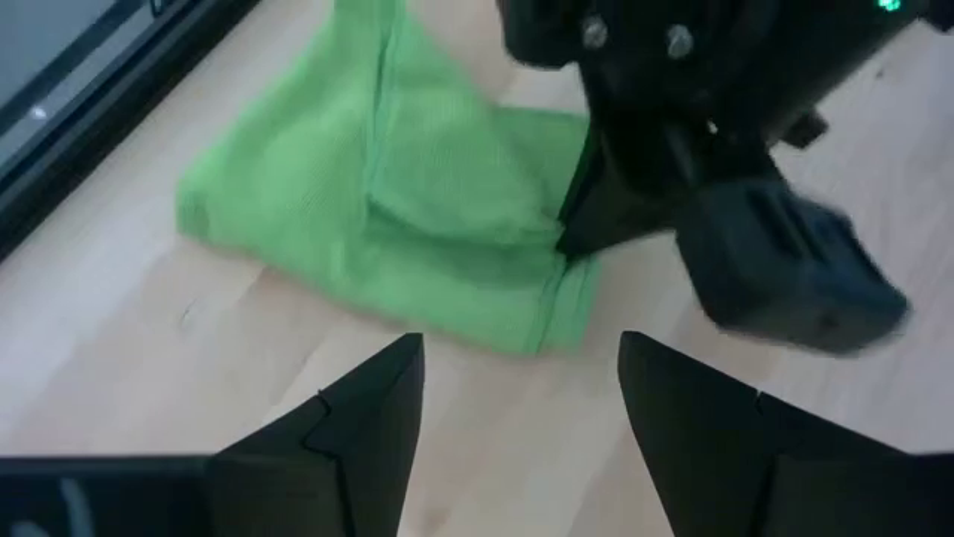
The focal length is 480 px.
Q1. Do we move right or left to line up with the cloth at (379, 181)?
A1. Left, that's it.

Q2. Along the tool's pointing axis, how far past the tip is the cloth? A rough figure will do.
A2. Close to 14 centimetres.

Q3. image from the wrist: is it up or down to get on the cloth
A3. Up, in its own frame.

